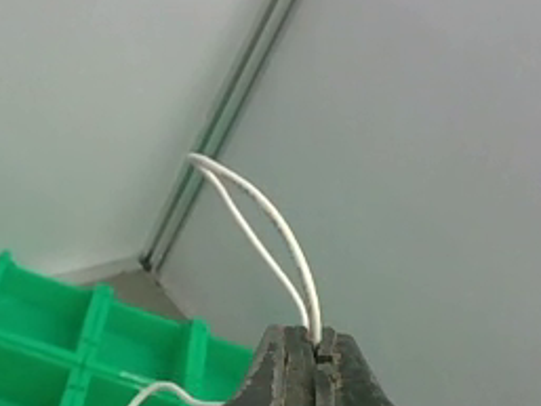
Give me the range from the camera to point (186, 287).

1.208 meters

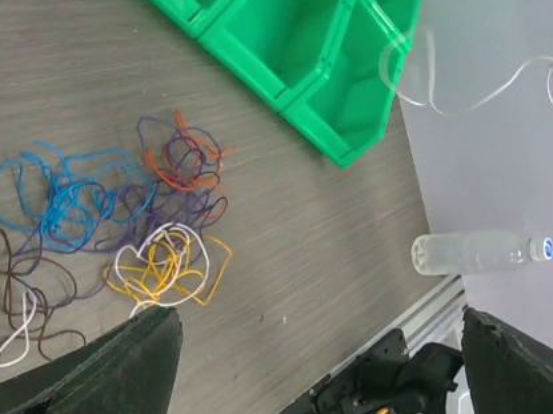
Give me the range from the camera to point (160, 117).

0.538 meters

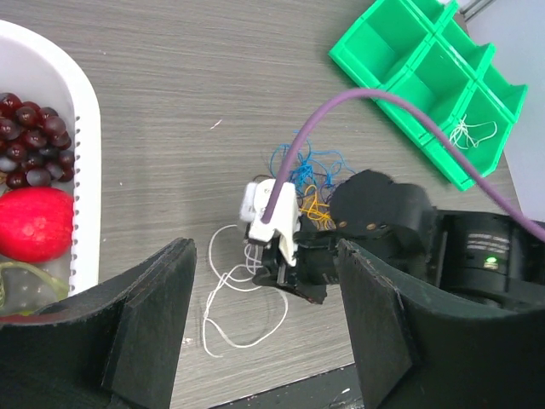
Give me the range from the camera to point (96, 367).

0.066 meters

